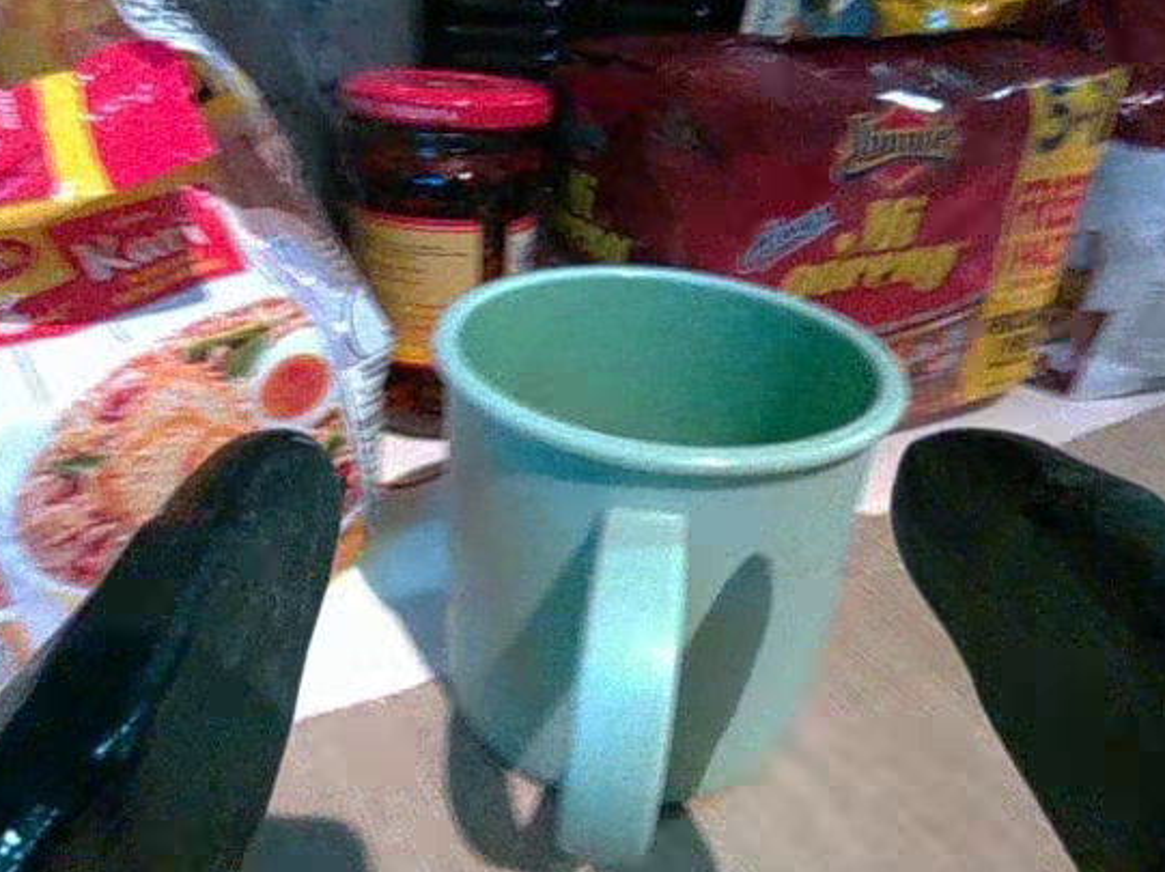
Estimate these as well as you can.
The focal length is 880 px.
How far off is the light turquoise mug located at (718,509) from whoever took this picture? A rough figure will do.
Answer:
13 centimetres
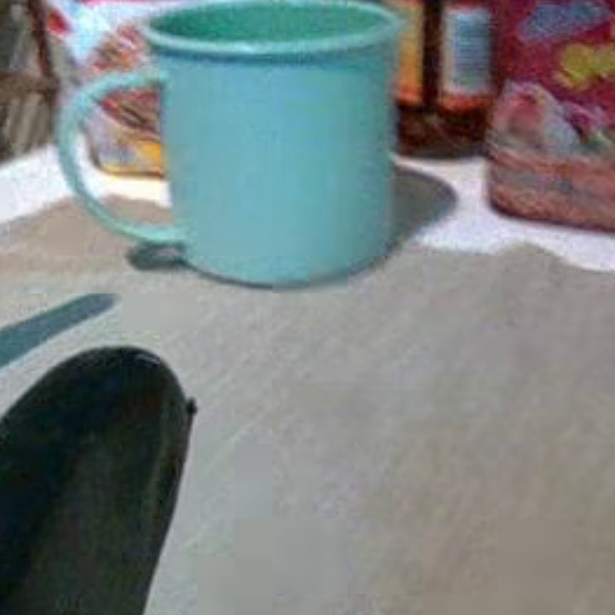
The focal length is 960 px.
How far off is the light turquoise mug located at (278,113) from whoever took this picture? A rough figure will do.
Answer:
28 centimetres
